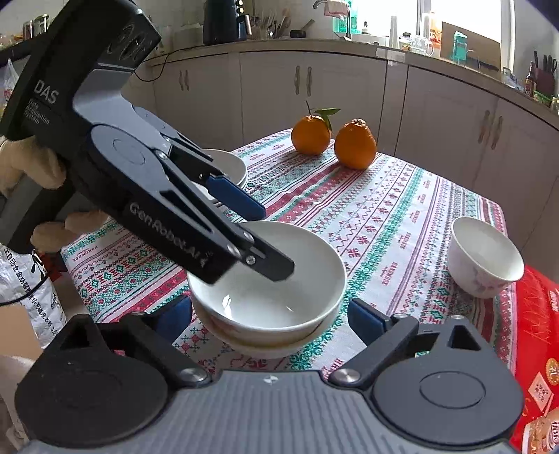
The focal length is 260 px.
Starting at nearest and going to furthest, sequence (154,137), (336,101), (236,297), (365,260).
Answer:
(154,137) → (236,297) → (365,260) → (336,101)

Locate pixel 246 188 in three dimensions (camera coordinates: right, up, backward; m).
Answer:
(-0.037, 0.081, -0.402)

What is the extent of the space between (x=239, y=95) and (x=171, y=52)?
64.5 cm

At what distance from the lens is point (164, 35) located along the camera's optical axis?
129.2 cm

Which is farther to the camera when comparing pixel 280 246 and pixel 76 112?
pixel 280 246

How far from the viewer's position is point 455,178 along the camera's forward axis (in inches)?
34.13

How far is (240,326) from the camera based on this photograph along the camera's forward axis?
119 mm

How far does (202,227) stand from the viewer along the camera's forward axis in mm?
105

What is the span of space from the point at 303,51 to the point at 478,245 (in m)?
1.082

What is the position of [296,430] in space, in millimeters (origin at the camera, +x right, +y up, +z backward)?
(5, -35, -38)

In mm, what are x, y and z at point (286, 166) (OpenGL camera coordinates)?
(29, 135, -463)

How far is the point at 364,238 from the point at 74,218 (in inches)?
11.91

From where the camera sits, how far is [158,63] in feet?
4.550

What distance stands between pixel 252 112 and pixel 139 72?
3.189 feet

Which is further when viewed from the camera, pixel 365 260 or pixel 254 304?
pixel 365 260

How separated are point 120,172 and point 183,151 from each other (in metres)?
0.095

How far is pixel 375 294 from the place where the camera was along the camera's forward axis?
0.808ft

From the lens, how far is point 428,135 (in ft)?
2.781

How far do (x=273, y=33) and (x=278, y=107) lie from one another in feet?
1.790

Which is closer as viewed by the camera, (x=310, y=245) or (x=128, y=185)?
(x=128, y=185)

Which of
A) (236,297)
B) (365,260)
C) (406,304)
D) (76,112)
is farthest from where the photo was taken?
(365,260)

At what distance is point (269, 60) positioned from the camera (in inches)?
40.85

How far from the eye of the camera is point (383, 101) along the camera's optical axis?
88.2 cm
